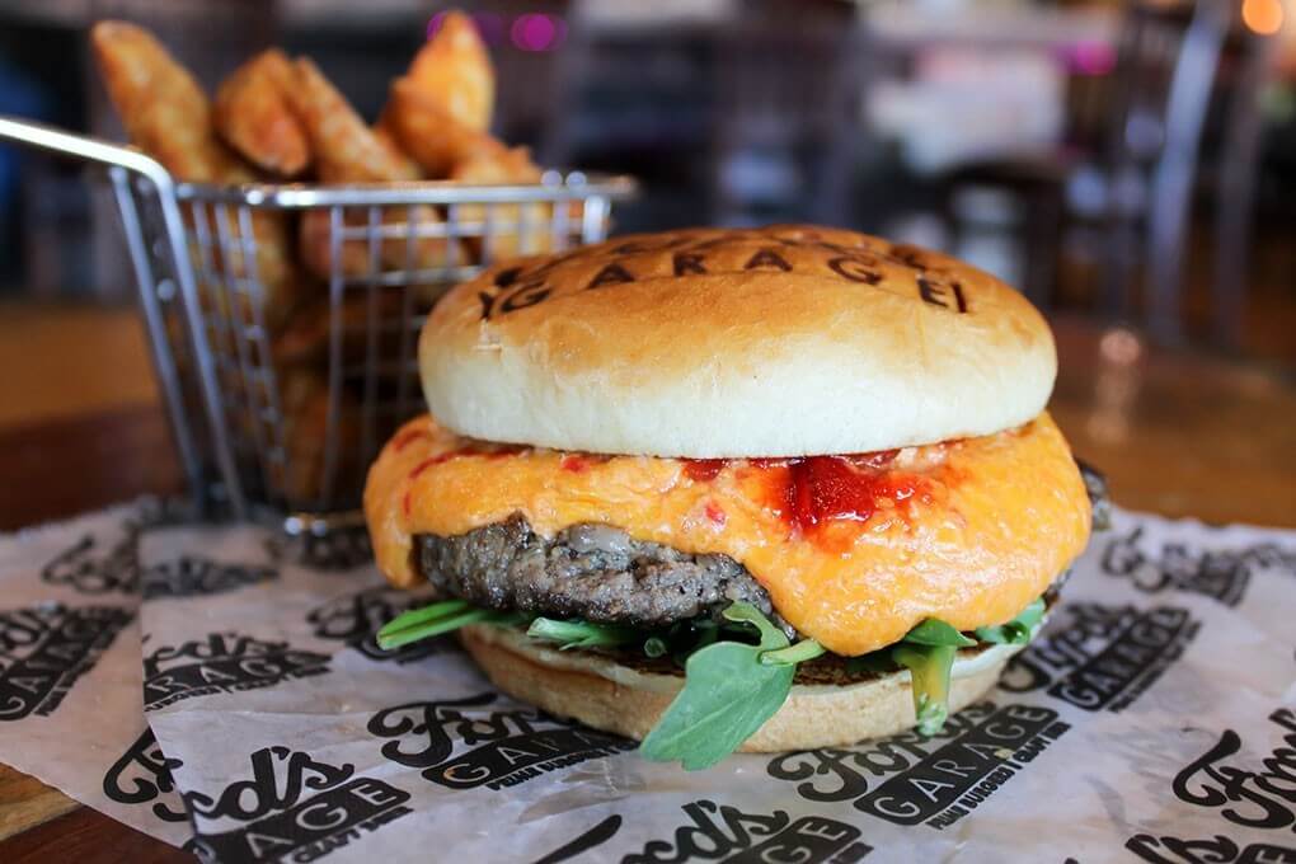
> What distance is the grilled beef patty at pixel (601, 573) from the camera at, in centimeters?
31.3 cm
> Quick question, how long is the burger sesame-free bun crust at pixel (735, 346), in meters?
0.111 m
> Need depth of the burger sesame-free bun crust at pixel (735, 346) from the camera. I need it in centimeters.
30.9 cm
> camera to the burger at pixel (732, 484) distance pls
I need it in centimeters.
31.4 cm
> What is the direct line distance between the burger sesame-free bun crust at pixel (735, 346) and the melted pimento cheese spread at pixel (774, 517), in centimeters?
3.0 cm
